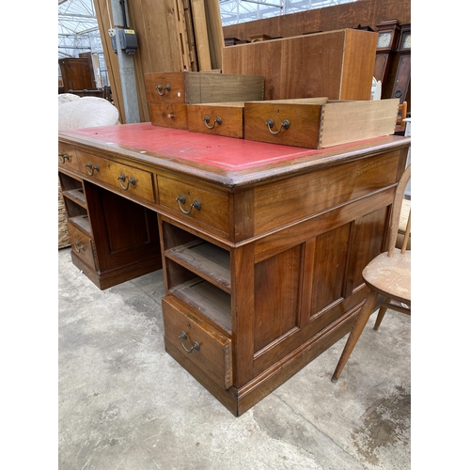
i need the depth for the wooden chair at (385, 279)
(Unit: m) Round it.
It's roughly 1.88 m from the lens.
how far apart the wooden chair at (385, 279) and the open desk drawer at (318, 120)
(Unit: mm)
I'd say 651 mm.
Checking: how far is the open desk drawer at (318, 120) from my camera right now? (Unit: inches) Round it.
Around 70 in.
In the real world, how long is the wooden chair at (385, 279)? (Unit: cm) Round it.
I'd say 90 cm.
